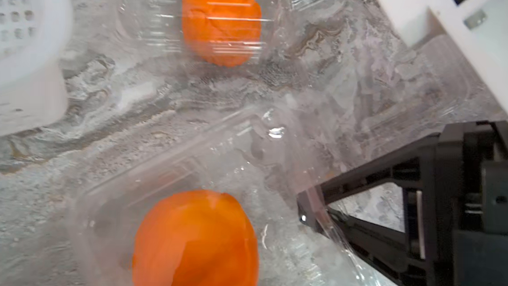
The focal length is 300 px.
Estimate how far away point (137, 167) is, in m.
0.24
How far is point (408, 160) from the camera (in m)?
0.12
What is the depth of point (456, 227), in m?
0.11
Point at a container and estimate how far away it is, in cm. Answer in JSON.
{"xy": [247, 158], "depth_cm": 25.5}
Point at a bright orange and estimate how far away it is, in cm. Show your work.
Location: (193, 266)
Edge pixels: (132, 273), (257, 252)
Size in pixels = sqrt((257 - 132)**2 + (273 - 252)**2) = 127 px
True size ~ 6.8 cm
Distance = focal length * true size / size in pixels = 300 * 6.8 / 127 = 16.1 cm
